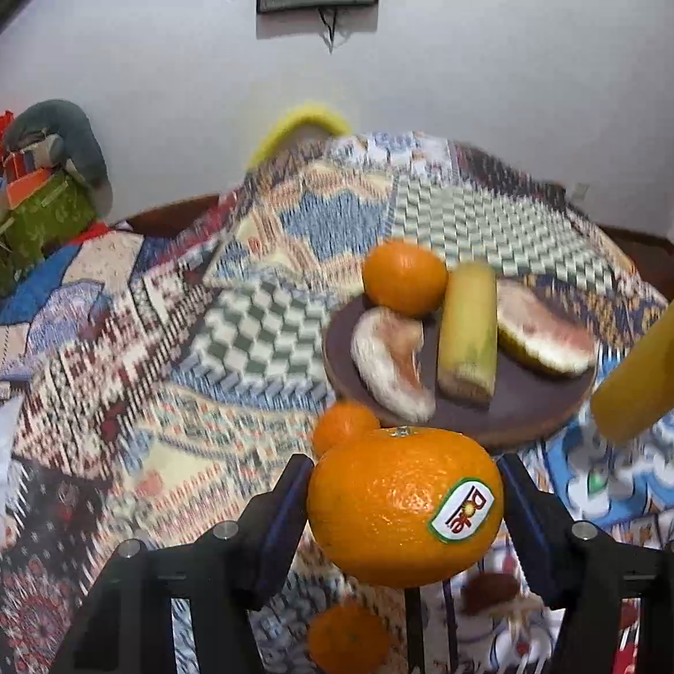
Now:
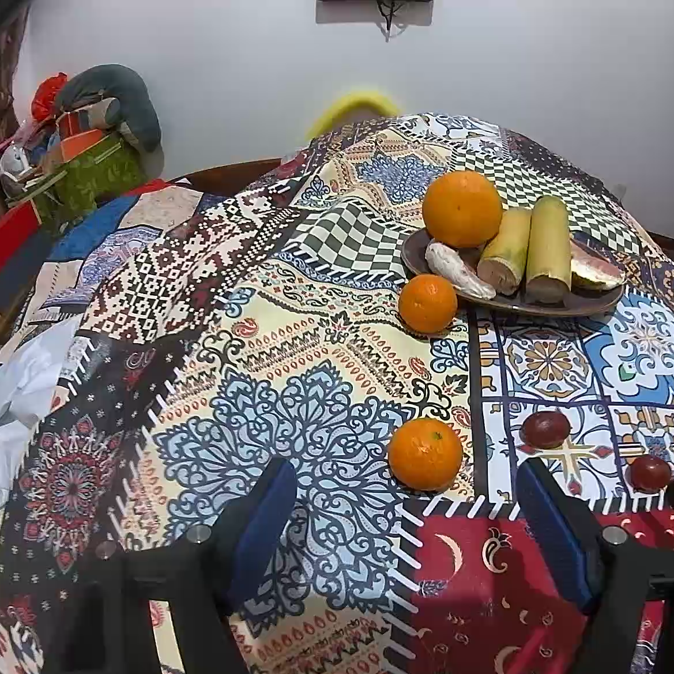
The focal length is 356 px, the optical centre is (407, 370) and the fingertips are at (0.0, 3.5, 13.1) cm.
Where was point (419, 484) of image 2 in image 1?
[346, 673]
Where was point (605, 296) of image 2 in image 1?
[575, 385]
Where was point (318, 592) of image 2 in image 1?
out of view
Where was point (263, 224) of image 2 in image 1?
[169, 319]
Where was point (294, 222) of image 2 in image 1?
[204, 312]
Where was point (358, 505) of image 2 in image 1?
out of view
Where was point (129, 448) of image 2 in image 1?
[75, 601]
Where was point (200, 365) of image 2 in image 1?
[113, 537]
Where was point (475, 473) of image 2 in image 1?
[409, 645]
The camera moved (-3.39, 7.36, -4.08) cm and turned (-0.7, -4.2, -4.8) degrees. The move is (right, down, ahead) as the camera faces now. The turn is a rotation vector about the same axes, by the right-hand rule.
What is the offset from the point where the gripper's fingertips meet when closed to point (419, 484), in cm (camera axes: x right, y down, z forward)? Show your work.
Match in image 1: (346, 673)
Lens distortion: too large to triangulate
Depth ≈ 15.0 cm
Right of the camera ≈ 0.5 cm
Down from the camera ≈ 5.0 cm
From the fingertips = (right, down, depth) - fingertips = (0.5, 5.0, 15.0) - (0.0, 3.5, 13.1) = (0.5, 1.5, 1.9) cm
Would closing now pinch that exact spot? no
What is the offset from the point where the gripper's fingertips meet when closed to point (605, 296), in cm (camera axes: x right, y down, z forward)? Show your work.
Match in image 1: (575, 385)
Lens distortion: too large to triangulate
Depth ≈ 24.8 cm
Right of the camera ≈ 15.8 cm
Down from the camera ≈ -5.9 cm
From the fingertips = (right, down, depth) - fingertips = (15.8, -5.9, 24.8) - (0.0, 3.5, 13.1) = (15.8, -9.4, 11.7) cm
Would closing now pinch that exact spot? no
